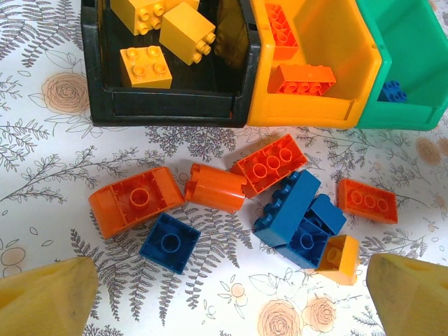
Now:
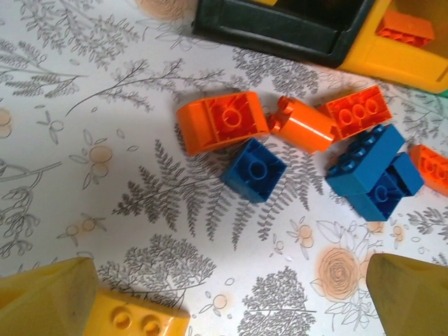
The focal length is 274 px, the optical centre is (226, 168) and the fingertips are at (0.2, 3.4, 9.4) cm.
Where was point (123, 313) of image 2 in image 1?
out of view
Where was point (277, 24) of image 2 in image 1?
[173, 102]
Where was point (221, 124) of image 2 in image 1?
[130, 205]
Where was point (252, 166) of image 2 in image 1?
[164, 241]
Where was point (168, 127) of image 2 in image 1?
[83, 214]
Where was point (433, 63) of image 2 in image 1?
[335, 105]
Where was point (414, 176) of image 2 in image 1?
[334, 216]
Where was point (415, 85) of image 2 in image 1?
[326, 125]
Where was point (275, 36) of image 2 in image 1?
[174, 113]
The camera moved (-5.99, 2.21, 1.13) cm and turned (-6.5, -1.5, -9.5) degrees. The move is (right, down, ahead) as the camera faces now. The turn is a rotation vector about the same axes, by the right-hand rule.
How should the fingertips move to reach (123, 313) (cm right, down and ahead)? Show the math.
Match in image 1: out of view, so can't triangulate
Estimated depth ≈ 14.2 cm
Right of the camera = (x − centre x) × depth ÷ focal length = (123 − 226) × 14.2 ÷ 274 = -5.3 cm
Down from the camera = (y − centre y) × depth ÷ focal length = (313 − 168) × 14.2 ÷ 274 = 7.5 cm
Offset = (right, down, depth) − fingertips = (-5.3, 7.5, 14.2) − (0.2, 3.4, 9.4) = (-5.5, 4.1, 4.8) cm
If I closed now, would that point be between the fingertips? no
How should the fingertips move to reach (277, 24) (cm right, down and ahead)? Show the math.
Match in image 1: (173, 102)
Lens distortion: small
With the camera's turn undone = (173, 102) rotated by (6.5, 1.5, 9.5) degrees = (193, 61)
Shift in x = 193 − 277 = -84 px
Pixels from centre = 193 − 226 = -33 px
Depth = (focal length × move right − pixels from centre × move ahead) ÷ shift = (274 × (-5.99) − (-33) × 1.13) ÷ (-84) = (-1641.26 − (-37.29)) ÷ (-84) = -1603.97 ÷ (-84) = 19.1 cm
Right of the camera = (x − centre x) × depth ÷ focal length = (277 − 226) × 19.1 ÷ 274 = 3.6 cm
Down from the camera = (y − centre y) × depth ÷ focal length = (24 − 168) × 19.1 ÷ 274 = -10.0 cm
Offset = (right, down, depth) − fingertips = (3.6, -10.0, 19.1) − (0.2, 3.4, 9.4) = (3.4, -13.4, 9.7) cm
If I closed now, would that point be between the fingertips? no
